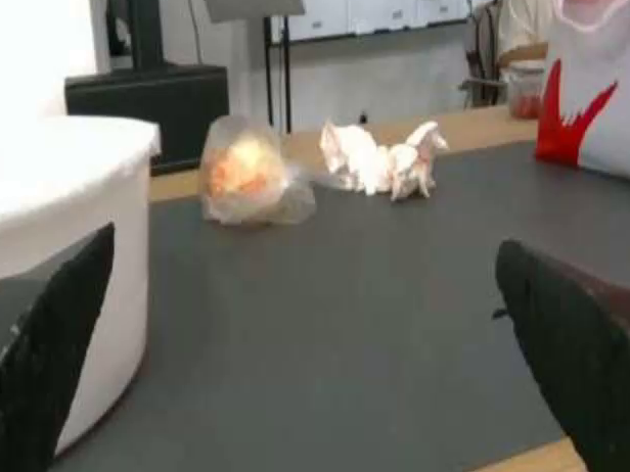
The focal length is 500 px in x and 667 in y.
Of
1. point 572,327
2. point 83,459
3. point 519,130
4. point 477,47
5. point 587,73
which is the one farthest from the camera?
point 477,47

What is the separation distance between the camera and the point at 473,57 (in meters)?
2.361

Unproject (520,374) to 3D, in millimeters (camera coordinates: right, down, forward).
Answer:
(101, 52, 256)

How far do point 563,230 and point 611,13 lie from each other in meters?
0.137

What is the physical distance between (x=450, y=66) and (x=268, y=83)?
149.3 cm

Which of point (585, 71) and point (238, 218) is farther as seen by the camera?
point (585, 71)

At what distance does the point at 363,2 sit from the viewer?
3021 mm

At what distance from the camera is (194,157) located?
0.630 metres

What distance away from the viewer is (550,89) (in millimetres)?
575

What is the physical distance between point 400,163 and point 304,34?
8.477ft

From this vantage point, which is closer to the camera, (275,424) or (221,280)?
(275,424)

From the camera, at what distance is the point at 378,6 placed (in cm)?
306.4

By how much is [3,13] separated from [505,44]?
78.66 inches

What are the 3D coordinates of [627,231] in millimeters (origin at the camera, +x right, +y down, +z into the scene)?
(238, -2, 404)

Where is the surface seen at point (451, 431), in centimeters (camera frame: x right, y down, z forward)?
(5.9, 6.4, 22.2)

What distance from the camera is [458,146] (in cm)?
67.2

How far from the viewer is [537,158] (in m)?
0.595

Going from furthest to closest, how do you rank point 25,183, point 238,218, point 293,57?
point 293,57, point 238,218, point 25,183

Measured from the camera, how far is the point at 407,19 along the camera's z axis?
315.3 cm

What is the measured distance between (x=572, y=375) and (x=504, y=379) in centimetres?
15.9

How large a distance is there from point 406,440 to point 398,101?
3.392 meters

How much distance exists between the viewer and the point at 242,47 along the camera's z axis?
9.695 feet
